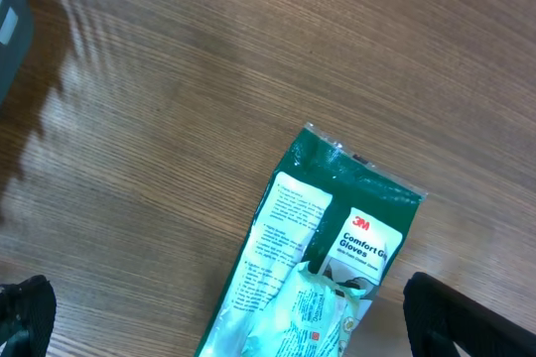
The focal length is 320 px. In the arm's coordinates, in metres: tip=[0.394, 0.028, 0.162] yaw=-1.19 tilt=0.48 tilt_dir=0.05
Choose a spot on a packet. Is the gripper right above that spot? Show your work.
Packet: at (334, 216)
Going straight down, the gripper lands at: (201, 219)
Gap right in the image ≈ 0.111 m
Gap up in the image ≈ 0.003 m
Image right, in the arm's axes = (cos(yaw), sin(yaw)) = (cos(-1.19), sin(-1.19)) = (0.372, -0.928)
Image up, in the arm's axes = (-sin(yaw), cos(yaw)) = (0.928, 0.372)
Move = gap right × image right + gap up × image up = 0.111 × (0.372, -0.928) + 0.003 × (0.928, 0.372) = (0.044, -0.102) m
Goal = tip + move = (0.394, 0.028) + (0.044, -0.102) = (0.438, -0.074) m
Length of the move = √(0.044² + (-0.102)²) = 0.111 m
Lined up (within 0.02 m)? 0.111 ≥ 0.02, so no
